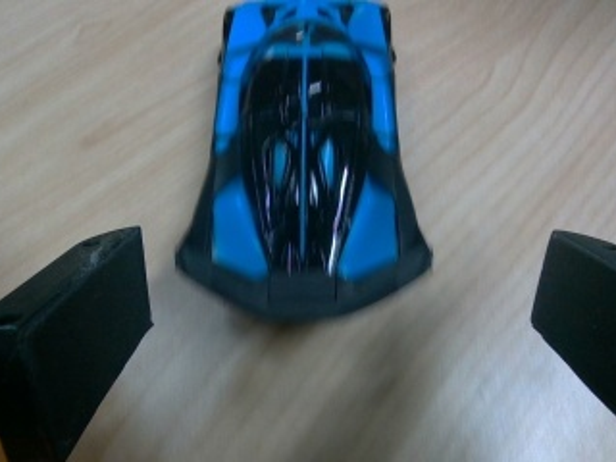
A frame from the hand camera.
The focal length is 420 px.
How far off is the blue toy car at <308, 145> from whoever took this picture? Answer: 129 millimeters.
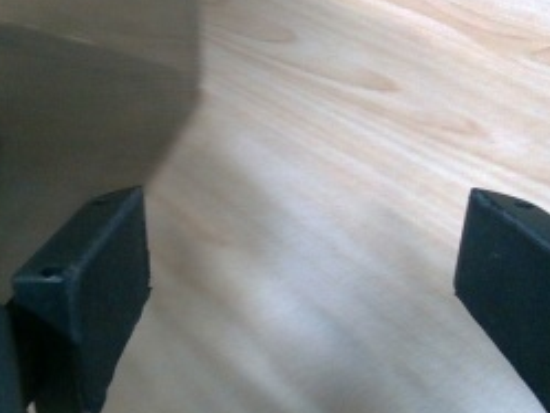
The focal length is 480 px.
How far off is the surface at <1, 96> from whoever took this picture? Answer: 184 millimeters.
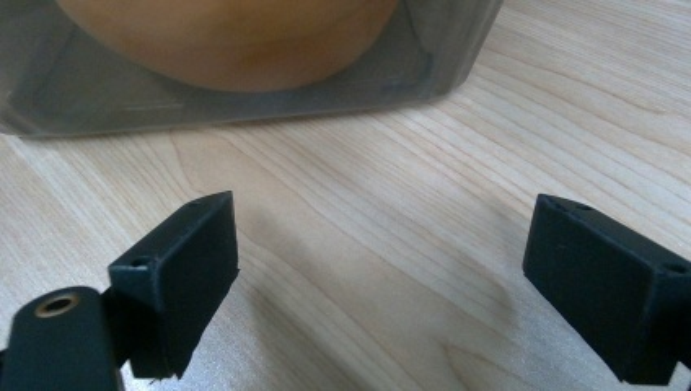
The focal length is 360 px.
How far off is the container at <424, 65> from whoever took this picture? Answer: 128 millimeters.
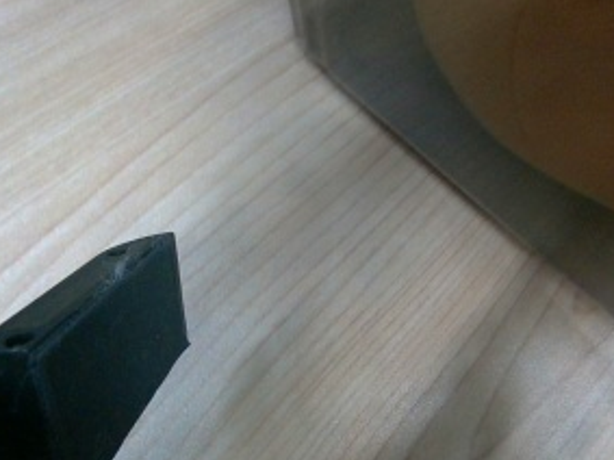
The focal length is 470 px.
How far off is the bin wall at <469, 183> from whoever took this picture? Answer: 135 millimeters.
